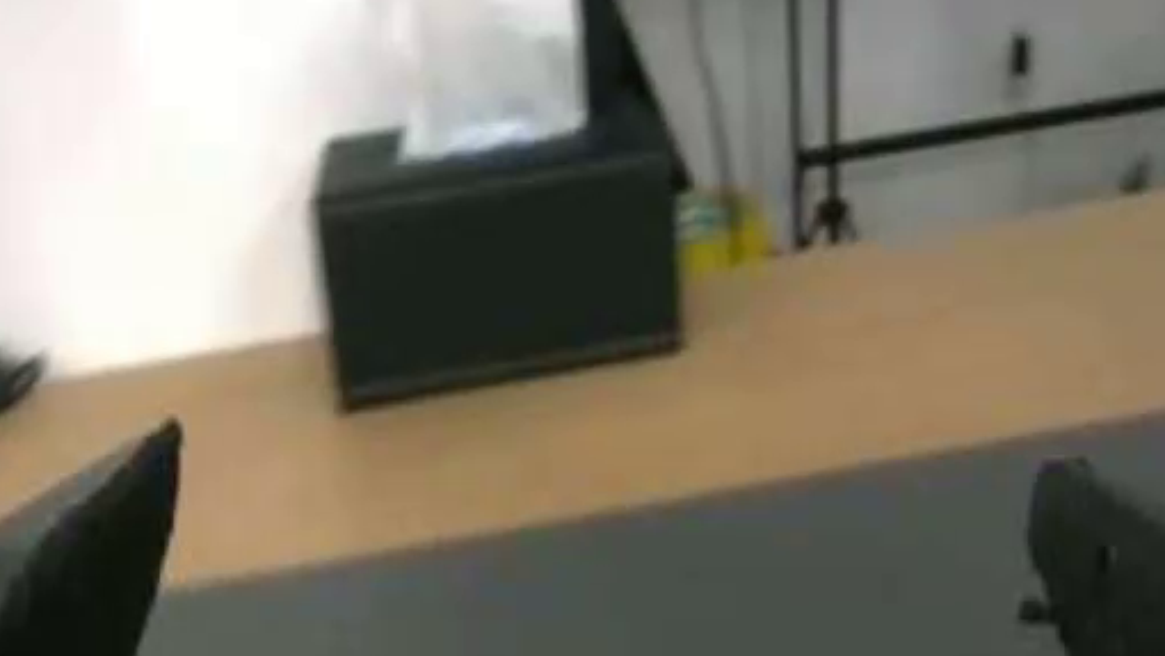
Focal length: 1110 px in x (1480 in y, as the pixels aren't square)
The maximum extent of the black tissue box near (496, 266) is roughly 19.4 centimetres.
